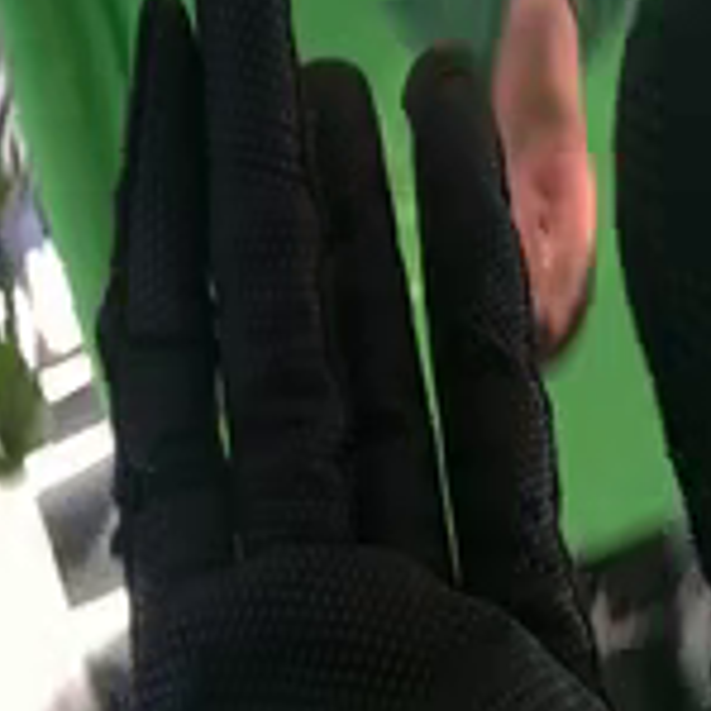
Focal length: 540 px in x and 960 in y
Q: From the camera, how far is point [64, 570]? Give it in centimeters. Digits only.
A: 283.9
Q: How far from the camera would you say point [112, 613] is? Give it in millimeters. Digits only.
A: 2888
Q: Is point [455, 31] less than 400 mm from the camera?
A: no
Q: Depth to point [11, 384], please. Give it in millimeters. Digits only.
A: 2200
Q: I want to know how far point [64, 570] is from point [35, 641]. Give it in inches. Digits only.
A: 12.5
